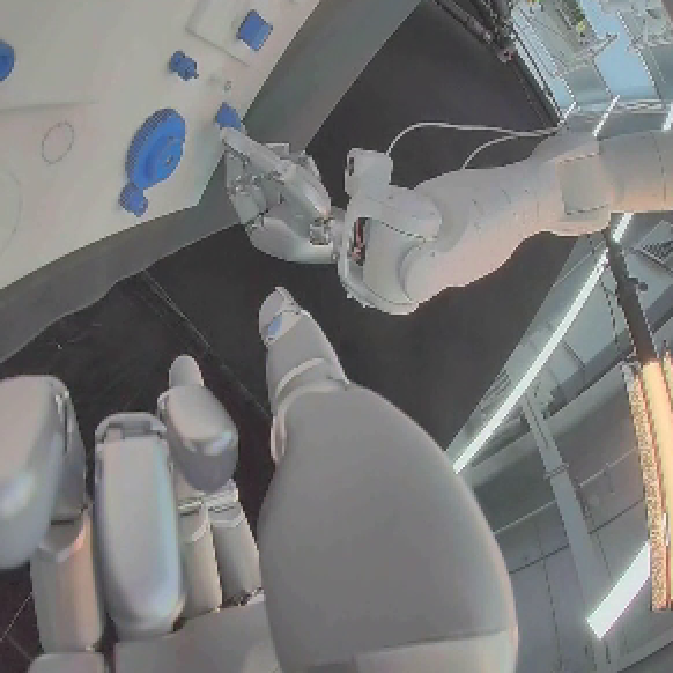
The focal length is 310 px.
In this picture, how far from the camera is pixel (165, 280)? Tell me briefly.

34.1 inches.

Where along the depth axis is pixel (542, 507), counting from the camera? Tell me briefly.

About 86.7 inches from the camera.

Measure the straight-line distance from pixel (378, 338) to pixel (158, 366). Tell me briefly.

They're about 29.2 inches apart.

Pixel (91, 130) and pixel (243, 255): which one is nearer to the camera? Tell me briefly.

Going with pixel (91, 130).

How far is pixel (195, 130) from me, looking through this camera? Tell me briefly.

It's roughly 11.2 inches from the lens.

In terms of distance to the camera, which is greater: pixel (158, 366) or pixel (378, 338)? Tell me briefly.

Pixel (378, 338) is deeper.

